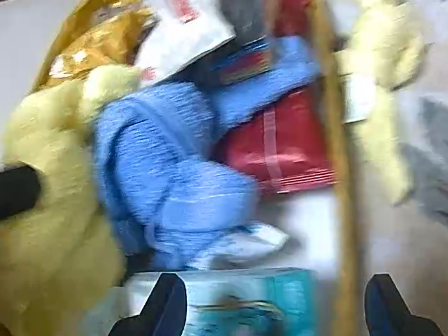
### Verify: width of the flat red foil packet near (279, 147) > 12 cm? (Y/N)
N

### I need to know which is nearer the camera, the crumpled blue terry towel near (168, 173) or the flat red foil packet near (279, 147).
crumpled blue terry towel

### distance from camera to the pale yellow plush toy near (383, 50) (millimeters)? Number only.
238

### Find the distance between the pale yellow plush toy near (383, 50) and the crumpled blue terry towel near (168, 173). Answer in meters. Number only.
0.152

